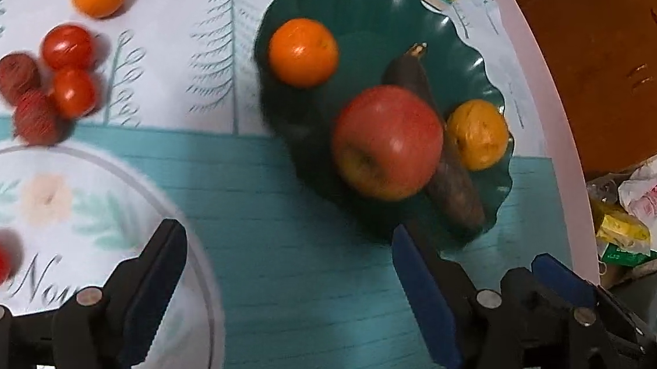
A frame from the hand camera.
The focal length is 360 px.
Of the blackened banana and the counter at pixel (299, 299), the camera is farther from the blackened banana.
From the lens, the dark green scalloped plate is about twelve inches away.
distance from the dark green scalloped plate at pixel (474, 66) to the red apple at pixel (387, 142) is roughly eight inches
